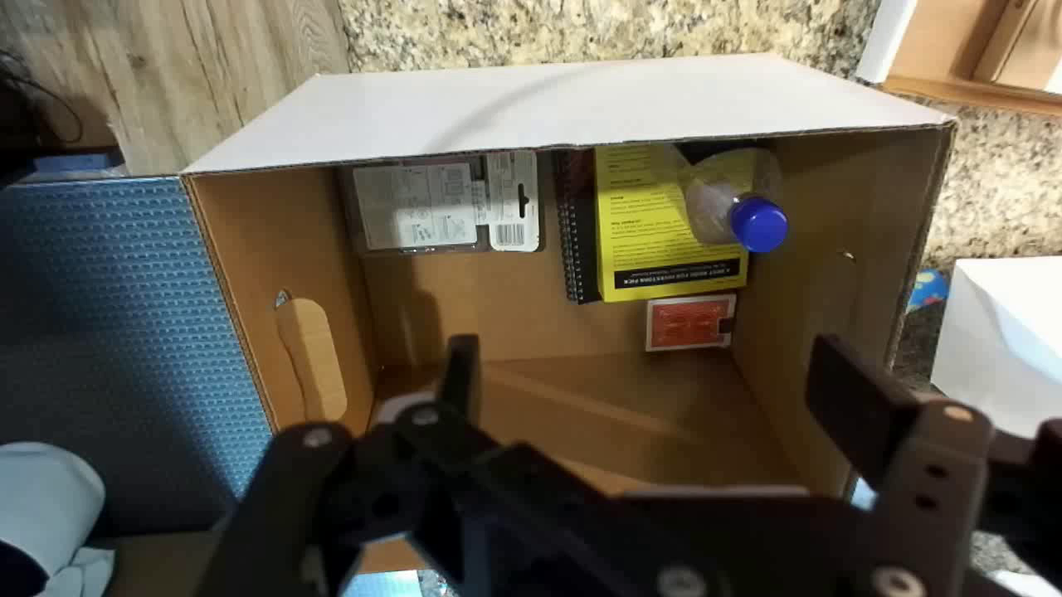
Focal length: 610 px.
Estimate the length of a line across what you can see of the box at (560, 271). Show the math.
Real size ≈ 38.8 cm
Edges: (215, 268), (912, 276)
Size in the image = √((912 − 215)² + (276 − 268)²) = 697 px
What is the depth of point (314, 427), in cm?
10.8
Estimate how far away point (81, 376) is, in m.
1.48
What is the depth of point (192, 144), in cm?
133.2
